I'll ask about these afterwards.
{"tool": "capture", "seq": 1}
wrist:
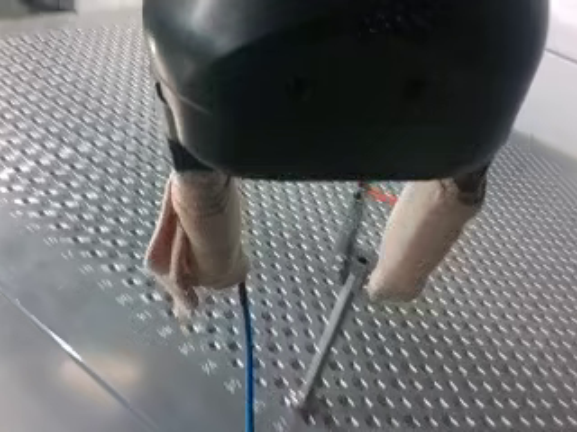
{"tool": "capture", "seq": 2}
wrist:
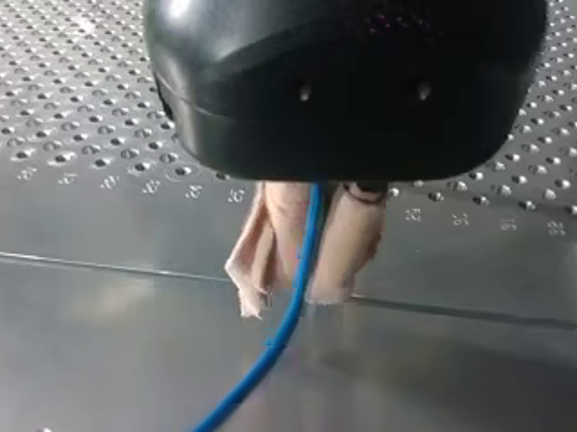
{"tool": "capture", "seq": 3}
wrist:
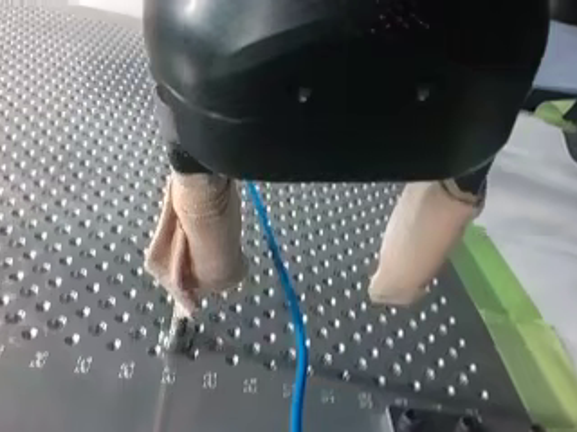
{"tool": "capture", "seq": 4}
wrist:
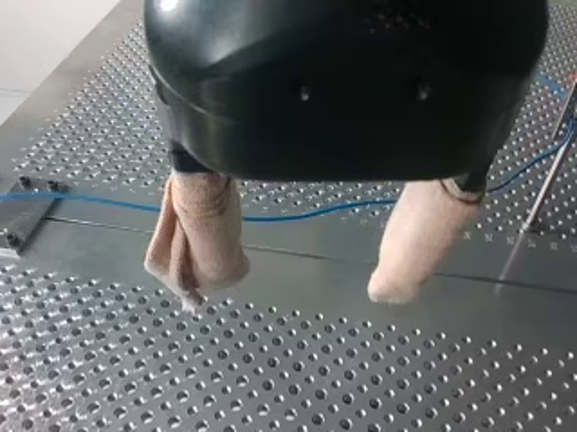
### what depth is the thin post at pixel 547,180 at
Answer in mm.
approx. 502 mm

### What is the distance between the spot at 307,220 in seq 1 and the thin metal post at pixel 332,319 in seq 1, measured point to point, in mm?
approx. 218 mm

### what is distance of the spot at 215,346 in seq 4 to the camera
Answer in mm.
approx. 430 mm

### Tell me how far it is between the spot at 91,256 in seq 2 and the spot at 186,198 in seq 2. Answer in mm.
approx. 50 mm

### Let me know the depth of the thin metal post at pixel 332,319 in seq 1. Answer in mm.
approx. 305 mm

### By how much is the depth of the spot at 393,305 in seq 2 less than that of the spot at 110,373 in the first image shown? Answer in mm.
133 mm

